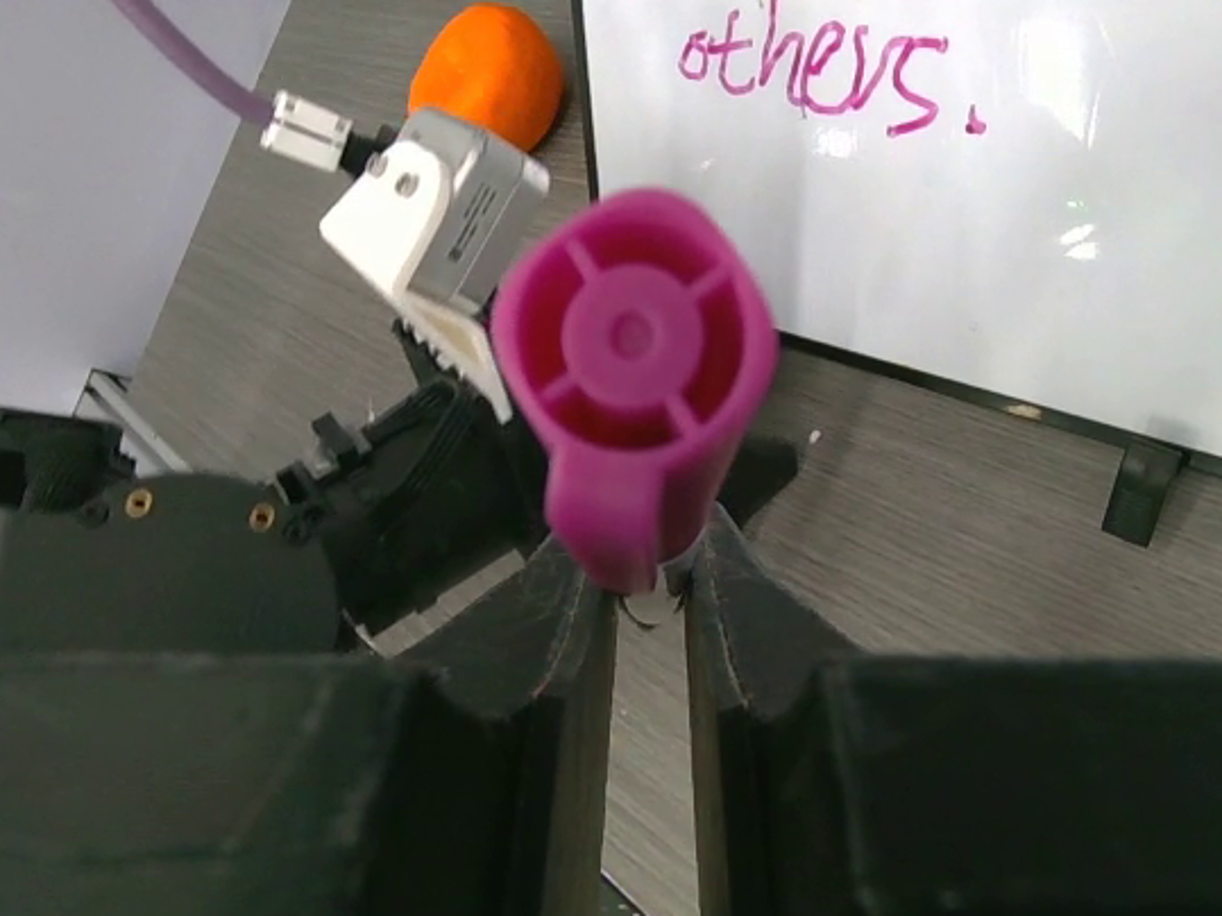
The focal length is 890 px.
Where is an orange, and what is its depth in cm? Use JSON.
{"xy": [490, 71], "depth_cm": 42.3}
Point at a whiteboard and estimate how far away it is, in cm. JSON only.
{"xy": [1064, 166], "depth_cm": 23.4}
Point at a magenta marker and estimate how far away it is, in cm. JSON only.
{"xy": [635, 343], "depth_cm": 6.7}
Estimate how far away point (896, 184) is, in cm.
27.0
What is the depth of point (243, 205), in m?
0.66
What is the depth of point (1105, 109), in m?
0.22
